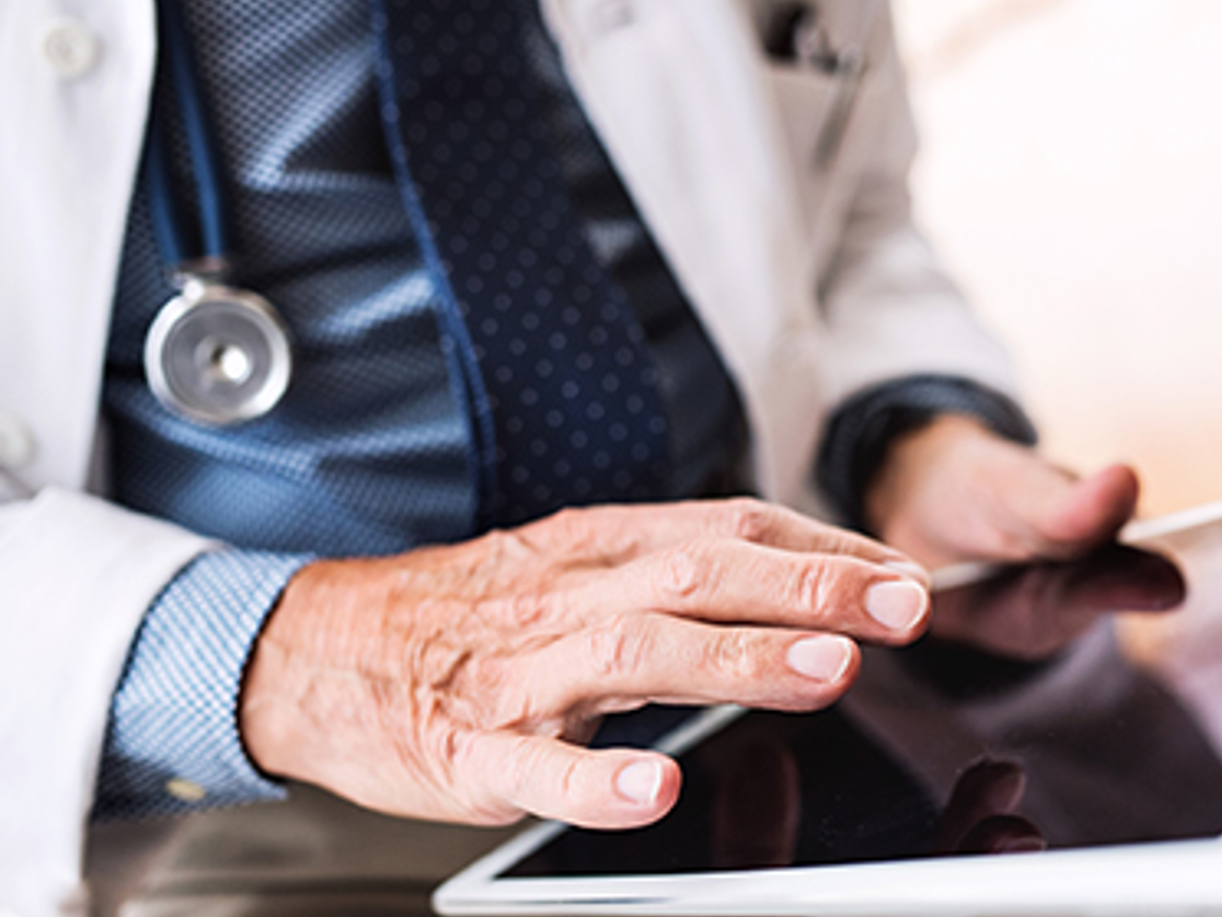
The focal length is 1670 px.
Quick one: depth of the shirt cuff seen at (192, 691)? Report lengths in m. It's about 0.451m away.
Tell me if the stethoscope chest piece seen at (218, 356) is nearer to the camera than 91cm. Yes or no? yes
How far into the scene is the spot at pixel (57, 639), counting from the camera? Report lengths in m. Around 0.453m.
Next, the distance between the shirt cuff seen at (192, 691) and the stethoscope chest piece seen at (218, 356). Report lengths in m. Around 0.111m, point to point.
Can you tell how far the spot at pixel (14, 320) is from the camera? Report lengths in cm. It's roughly 50.3cm from the lens.
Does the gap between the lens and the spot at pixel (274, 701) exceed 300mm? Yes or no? yes
